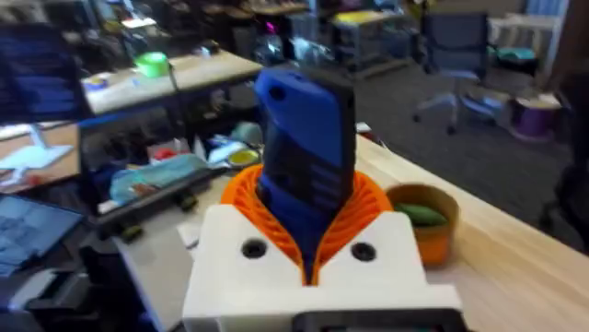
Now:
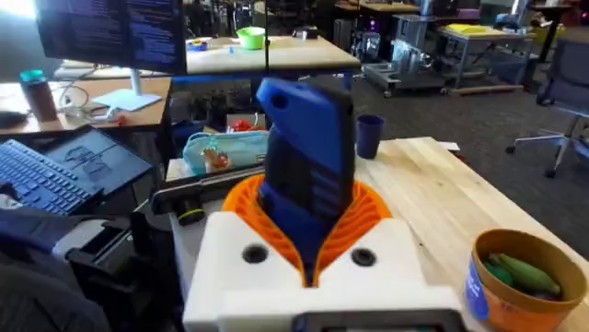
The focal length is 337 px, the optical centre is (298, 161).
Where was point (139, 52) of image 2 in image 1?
[34, 105]
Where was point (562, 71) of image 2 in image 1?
[437, 40]
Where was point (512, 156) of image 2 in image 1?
[418, 122]
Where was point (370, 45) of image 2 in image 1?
[273, 48]
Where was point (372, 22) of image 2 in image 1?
[268, 26]
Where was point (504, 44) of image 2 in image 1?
[389, 25]
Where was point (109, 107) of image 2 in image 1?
[14, 170]
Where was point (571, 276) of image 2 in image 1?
[449, 206]
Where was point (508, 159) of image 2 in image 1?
[416, 126]
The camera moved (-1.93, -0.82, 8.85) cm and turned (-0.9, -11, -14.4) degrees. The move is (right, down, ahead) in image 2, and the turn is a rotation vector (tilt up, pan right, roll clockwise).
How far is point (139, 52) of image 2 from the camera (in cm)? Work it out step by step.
Same point in image 1: (34, 105)
Lens distortion: small
Corrected for the turn = (34, 105) rotated by (0.9, 11, 14.4) degrees = (144, 57)
Parallax in x = 144 - 139 = 5 px, too small to triangulate
Estimated depth ≈ 135.3 cm
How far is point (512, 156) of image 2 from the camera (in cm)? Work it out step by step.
Same point in image 1: (418, 122)
Lens distortion: small
Corrected for the turn = (418, 122) rotated by (0.9, 11, 14.4) degrees = (504, 155)
Parallax in x = 504 - 512 = -8 px, too small to triangulate
Estimated depth ≈ 291.9 cm
